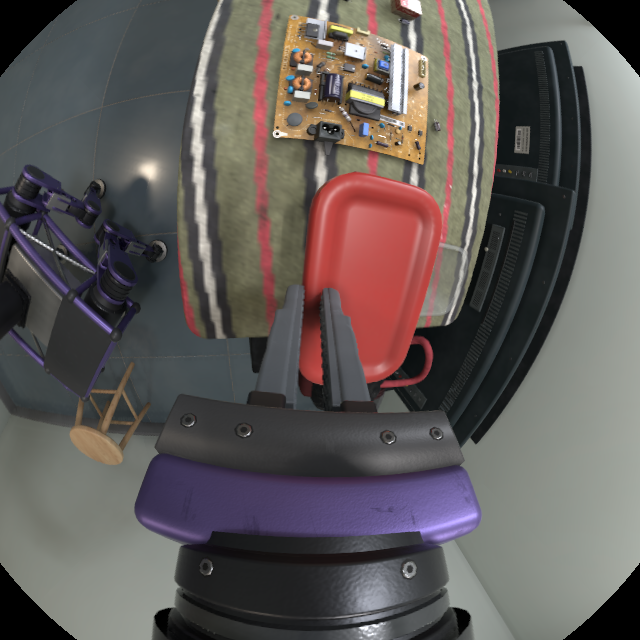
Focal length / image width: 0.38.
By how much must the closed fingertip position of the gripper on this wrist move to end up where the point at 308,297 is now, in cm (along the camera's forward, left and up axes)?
(-0.5, 0.2, -0.1)

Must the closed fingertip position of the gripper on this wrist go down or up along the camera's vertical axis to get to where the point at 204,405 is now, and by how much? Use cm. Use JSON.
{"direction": "down", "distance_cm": 3.9}

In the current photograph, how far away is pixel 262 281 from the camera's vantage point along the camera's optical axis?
25.7 centimetres

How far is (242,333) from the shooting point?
0.28 metres

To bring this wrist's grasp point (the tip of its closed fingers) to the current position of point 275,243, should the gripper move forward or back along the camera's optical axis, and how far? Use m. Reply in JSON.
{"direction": "forward", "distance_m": 0.073}

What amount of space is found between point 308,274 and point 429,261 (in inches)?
3.59

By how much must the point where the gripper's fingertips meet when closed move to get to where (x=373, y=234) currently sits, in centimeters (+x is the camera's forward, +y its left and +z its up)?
(-1.5, -4.1, 4.1)

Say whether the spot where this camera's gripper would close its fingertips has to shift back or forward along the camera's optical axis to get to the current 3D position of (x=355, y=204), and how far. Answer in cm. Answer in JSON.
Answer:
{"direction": "back", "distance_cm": 2.6}

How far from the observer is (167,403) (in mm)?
1173

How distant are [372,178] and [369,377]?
0.529 feet

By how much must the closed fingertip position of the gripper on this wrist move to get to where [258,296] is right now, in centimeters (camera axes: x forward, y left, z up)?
(9.5, 6.3, 1.0)

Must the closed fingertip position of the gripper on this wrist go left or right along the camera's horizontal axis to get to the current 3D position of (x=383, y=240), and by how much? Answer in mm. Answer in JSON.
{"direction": "right", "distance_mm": 49}

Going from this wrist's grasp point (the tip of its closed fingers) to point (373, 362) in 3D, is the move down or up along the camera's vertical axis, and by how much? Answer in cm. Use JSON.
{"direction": "down", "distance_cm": 5.3}

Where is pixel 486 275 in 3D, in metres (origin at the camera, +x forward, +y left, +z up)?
(0.414, -0.345, 0.092)

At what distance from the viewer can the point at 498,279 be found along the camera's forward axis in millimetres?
389

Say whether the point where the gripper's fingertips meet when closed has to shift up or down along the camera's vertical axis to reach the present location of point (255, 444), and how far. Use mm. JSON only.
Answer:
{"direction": "down", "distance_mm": 45}

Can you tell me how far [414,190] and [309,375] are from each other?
16.1 cm

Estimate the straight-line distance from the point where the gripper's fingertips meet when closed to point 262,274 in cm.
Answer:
10.7

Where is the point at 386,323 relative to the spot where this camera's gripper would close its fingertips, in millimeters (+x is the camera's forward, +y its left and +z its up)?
(22, -59, -19)

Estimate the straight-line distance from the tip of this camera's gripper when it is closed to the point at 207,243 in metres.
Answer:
0.14
